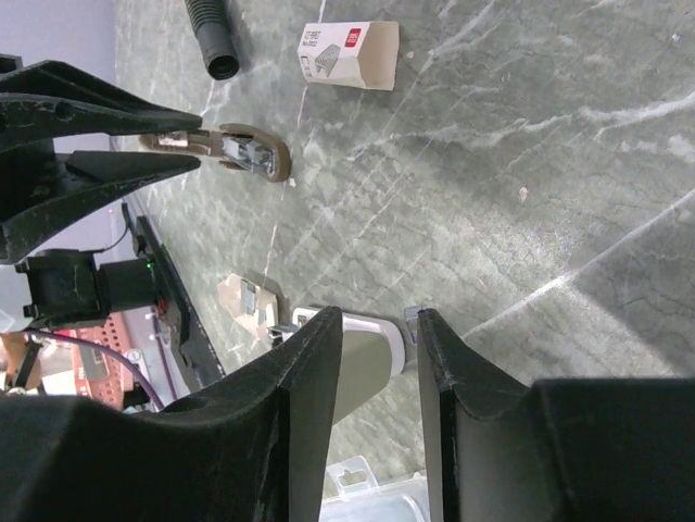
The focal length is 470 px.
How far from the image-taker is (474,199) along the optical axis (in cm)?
18.8

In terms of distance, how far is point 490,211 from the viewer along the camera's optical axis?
0.182m

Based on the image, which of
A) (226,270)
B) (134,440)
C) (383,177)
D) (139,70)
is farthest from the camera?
(139,70)

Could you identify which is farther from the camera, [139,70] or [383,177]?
[139,70]

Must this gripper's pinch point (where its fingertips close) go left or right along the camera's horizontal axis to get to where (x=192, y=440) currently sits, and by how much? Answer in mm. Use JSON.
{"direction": "left", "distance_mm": 25}

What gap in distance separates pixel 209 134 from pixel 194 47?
0.535 feet

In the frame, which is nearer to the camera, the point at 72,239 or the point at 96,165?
the point at 96,165

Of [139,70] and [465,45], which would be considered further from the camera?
[139,70]

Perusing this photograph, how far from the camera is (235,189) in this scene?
0.398 m

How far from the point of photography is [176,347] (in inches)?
24.30

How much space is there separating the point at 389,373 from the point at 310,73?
6.13 inches

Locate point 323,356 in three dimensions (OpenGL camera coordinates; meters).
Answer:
(-0.006, -0.023, -0.117)

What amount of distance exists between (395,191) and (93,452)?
202 mm

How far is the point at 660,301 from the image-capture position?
133mm

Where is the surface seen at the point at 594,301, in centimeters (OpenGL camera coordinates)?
(8.3, -1.4, -15.1)

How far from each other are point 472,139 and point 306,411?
0.433ft

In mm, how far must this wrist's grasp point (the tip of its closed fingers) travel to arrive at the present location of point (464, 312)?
67

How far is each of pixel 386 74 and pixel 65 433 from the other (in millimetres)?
206

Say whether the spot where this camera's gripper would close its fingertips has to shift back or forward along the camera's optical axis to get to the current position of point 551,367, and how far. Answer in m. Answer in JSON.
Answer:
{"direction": "forward", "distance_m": 0.020}

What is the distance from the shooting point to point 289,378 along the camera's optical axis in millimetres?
88

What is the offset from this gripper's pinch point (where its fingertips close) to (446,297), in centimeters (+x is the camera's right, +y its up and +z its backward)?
(3.5, 0.2, -6.0)

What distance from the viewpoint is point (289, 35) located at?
0.290 meters

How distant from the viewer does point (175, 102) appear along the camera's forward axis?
0.497 metres

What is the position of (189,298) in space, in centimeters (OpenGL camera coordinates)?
(-18.0, -4.3, -56.4)

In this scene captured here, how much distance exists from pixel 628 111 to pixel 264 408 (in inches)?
5.20

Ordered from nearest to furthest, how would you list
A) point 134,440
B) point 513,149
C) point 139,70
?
point 134,440 < point 513,149 < point 139,70

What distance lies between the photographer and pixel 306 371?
0.315 ft
